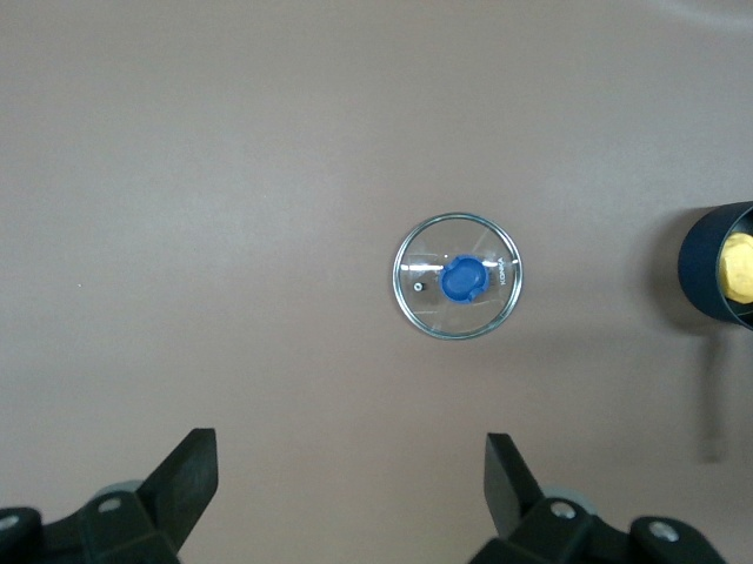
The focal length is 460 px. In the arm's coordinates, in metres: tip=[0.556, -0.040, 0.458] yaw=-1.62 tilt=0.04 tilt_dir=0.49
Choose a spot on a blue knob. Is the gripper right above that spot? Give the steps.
Blue knob: at (464, 279)
Spot straight below the gripper: (380, 314)
Gap right in the picture: about 0.104 m
Gap up in the picture: about 0.050 m
Picture right, in the arm's axes = (cos(yaw), sin(yaw)) = (cos(-1.62), sin(-1.62)) = (-0.049, -0.999)
Picture up, in the arm's axes = (-sin(yaw), cos(yaw)) = (0.999, -0.049)
Move = gap right * picture right + gap up * picture up = 0.104 * (-0.049, -0.999) + 0.050 * (0.999, -0.049) = (0.045, -0.106) m
Goal = tip + move = (0.556, -0.040) + (0.045, -0.106) = (0.601, -0.146) m
Length of the move = sqrt(0.045^2 + (-0.106)^2) = 0.115 m
Lined up (within 0.02 m)? 0.115 >= 0.02, so no
